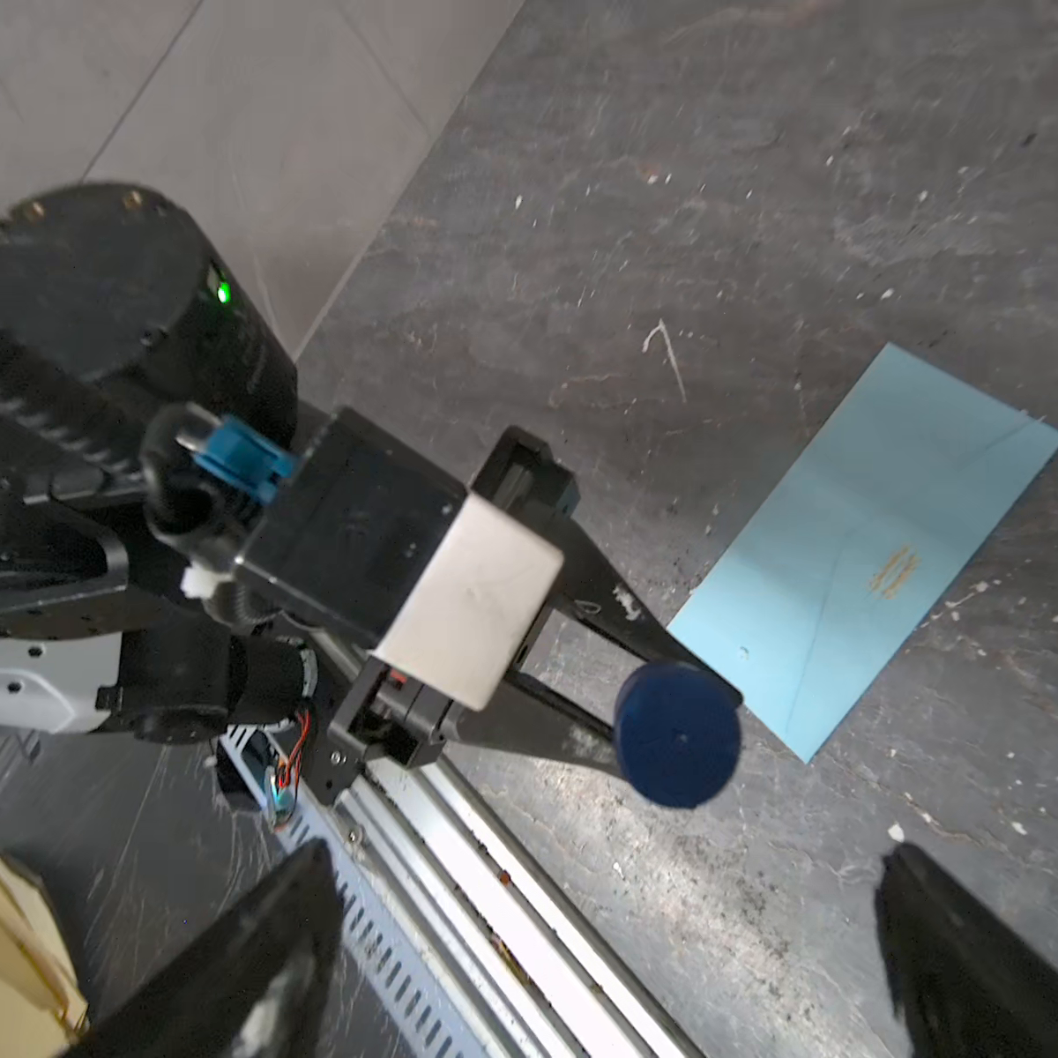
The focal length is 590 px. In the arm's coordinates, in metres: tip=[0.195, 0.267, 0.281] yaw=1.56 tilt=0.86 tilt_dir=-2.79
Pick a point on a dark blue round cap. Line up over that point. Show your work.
Dark blue round cap: at (679, 725)
Spot straight below the gripper: (785, 776)
Error right in the image ≈ 0.007 m (measured parallel to the ground, though from here the point appears left of the landing spot)
Error up in the image ≈ 0.021 m
Image right, in the arm's axes = (cos(yaw), sin(yaw)) = (cos(1.56), sin(1.56)) = (0.011, 1.000)
Image up, in the arm's axes = (-sin(yaw), cos(yaw)) = (-1.000, 0.011)
Move = error right × image right + error up × image up = 0.007 × (0.011, 1.000) + 0.021 × (-1.000, 0.011) = (-0.021, 0.007) m
Target = tip + move = (0.195, 0.267) + (-0.021, 0.007) = (0.174, 0.274) m
Distance to move = √((-0.021)² + 0.007²) = 0.022 m
Lined up before the move (within 0.02 m)? 0.022 ≥ 0.02, so no
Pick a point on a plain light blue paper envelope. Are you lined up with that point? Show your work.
Plain light blue paper envelope: at (920, 460)
Spot straight below the gripper: (785, 776)
Error right in the image ≈ 0.093 m
Error up in the image ≈ 0.164 m
Image right, in the arm's axes = (cos(yaw), sin(yaw)) = (cos(1.56), sin(1.56)) = (0.011, 1.000)
Image up, in the arm's axes = (-sin(yaw), cos(yaw)) = (-1.000, 0.011)
Move = error right × image right + error up × image up = 0.093 × (0.011, 1.000) + 0.164 × (-1.000, 0.011) = (-0.163, 0.095) m
Target = tip + move = (0.195, 0.267) + (-0.163, 0.095) = (0.032, 0.362) m
Distance to move = √((-0.163)² + 0.095²) = 0.189 m
Lined up (within 0.02 m)? 0.189 ≥ 0.02, so no
